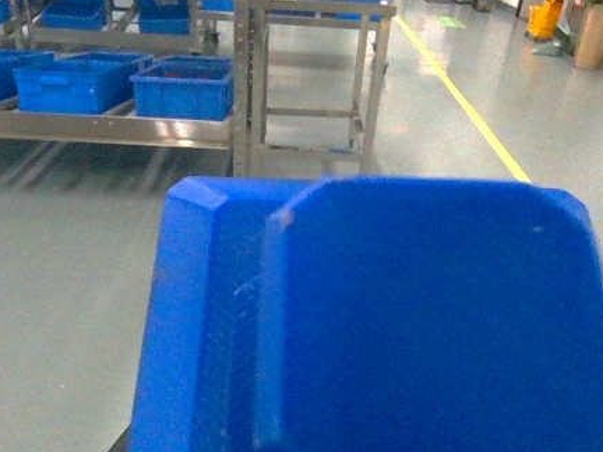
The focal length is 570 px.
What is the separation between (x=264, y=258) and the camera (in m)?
0.063

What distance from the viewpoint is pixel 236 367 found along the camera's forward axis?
6.5cm

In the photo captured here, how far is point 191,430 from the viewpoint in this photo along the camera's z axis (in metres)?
0.063

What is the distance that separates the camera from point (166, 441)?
2.52 inches

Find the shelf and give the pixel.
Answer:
(41,120)

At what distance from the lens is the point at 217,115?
2.139 meters

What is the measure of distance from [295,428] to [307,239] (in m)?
0.020

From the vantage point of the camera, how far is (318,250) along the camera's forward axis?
0.061 meters

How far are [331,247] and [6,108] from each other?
8.002ft

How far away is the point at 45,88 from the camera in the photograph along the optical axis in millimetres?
2101

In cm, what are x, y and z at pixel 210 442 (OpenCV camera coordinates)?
(-1.0, 2.4, 6.2)

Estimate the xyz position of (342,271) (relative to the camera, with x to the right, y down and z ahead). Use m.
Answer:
(0.004, 0.005, 0.061)

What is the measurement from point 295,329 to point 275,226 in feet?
0.038

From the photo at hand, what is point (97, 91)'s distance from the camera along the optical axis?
2.124 meters
